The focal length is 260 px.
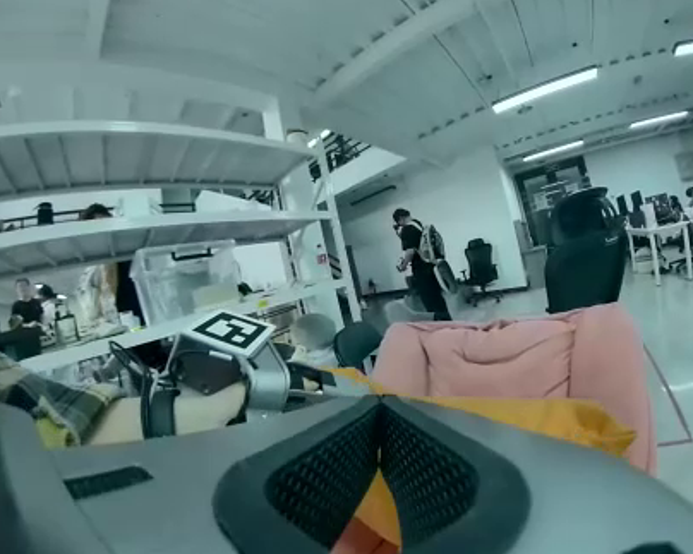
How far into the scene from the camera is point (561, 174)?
3.721 metres

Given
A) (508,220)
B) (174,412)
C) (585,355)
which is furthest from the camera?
(508,220)

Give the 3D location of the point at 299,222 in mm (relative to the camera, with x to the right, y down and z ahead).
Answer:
(-286, -326, 1536)

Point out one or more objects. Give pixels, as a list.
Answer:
- cushion (563, 421)

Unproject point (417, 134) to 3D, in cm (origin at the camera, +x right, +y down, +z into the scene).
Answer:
(103.0, -216.1, 349.1)

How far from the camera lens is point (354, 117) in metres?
2.707

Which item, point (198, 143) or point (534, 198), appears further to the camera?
point (534, 198)

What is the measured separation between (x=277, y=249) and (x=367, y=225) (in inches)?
85.99

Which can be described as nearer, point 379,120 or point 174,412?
point 174,412

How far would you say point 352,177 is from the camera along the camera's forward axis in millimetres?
4514

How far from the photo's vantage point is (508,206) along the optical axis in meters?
3.808

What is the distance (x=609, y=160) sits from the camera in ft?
10.085

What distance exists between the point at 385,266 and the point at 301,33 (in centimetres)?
425.4

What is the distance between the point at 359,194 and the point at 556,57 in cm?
409.3

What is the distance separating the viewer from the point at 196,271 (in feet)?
3.405

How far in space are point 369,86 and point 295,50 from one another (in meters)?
0.893

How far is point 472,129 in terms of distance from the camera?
11.102 feet

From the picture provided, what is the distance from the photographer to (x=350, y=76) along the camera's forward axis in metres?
1.946
